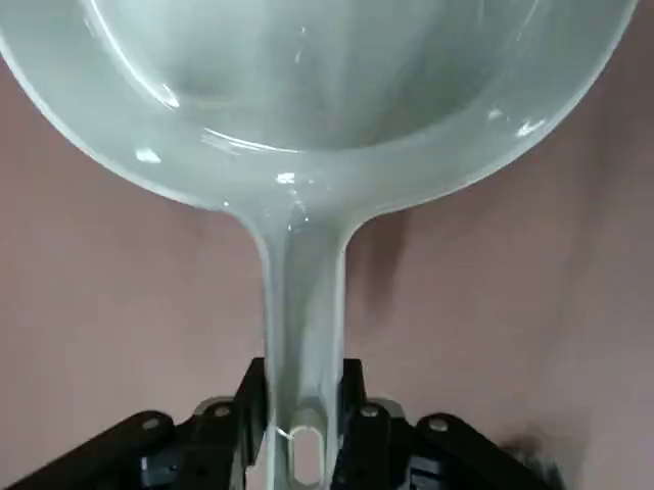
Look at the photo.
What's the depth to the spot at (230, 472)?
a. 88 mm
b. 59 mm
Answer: a. 88 mm
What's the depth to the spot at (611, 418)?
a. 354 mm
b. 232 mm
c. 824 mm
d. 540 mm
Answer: b. 232 mm
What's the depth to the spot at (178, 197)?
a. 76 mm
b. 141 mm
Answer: b. 141 mm
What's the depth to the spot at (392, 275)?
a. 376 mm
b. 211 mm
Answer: b. 211 mm
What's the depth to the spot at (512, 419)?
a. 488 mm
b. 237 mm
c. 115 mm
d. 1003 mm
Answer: b. 237 mm
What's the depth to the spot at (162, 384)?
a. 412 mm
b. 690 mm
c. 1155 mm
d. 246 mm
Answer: d. 246 mm
